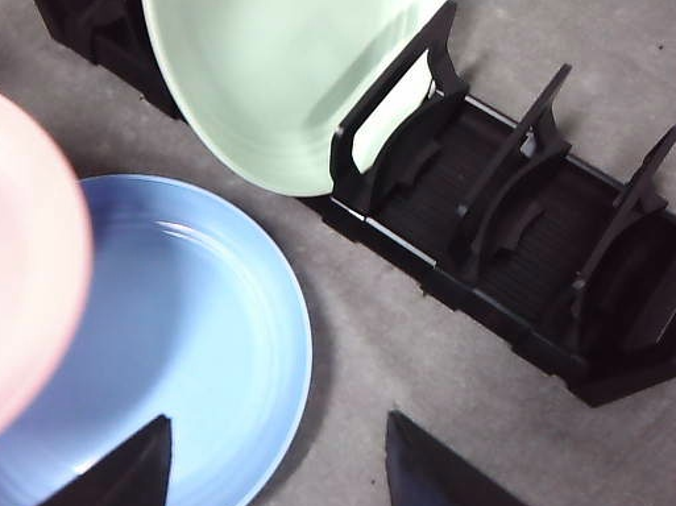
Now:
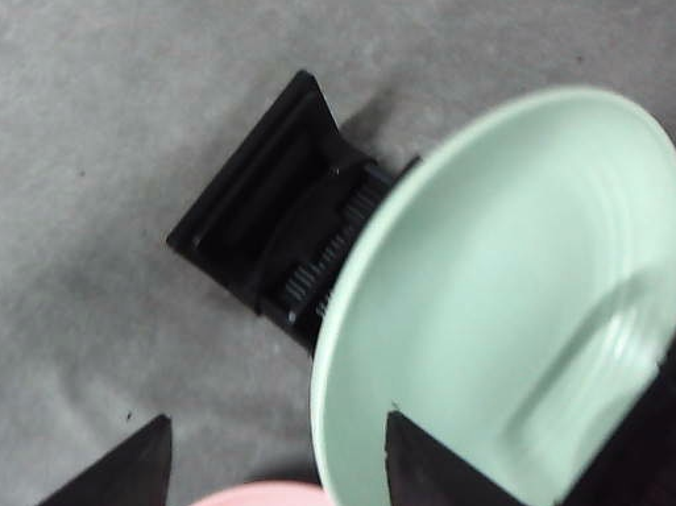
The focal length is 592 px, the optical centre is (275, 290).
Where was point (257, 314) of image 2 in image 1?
[93, 63]
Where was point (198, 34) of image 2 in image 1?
out of view
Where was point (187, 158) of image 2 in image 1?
out of view
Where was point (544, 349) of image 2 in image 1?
[342, 53]
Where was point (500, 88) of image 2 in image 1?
out of view
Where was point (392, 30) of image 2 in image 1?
out of view
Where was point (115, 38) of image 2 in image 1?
out of view
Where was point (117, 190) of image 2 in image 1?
out of view
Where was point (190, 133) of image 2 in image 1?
out of view
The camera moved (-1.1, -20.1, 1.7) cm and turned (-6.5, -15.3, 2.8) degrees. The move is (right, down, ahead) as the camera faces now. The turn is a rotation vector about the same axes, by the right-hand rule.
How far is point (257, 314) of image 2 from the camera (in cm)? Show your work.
Match in image 1: (93, 63)
Lens distortion: small
Corrected for the turn = (93, 63) rotated by (6.5, 15.3, -2.8) degrees = (239, 1)
Shift in y = 1 - 314 = -313 px
Pixels from centre = 1 - 290 = -289 px
Depth = (focal length * move down - pixels from centre * move ahead) / shift = (592 * (-20.1) - (-289) * 1.7) / (-313) = (-11899.2 - (-491.3)) / (-313) = -11407.9 / (-313) = 36.4 cm
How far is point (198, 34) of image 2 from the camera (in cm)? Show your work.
Match in image 1: out of view, so can't triangulate
Depth ~ 42.8 cm
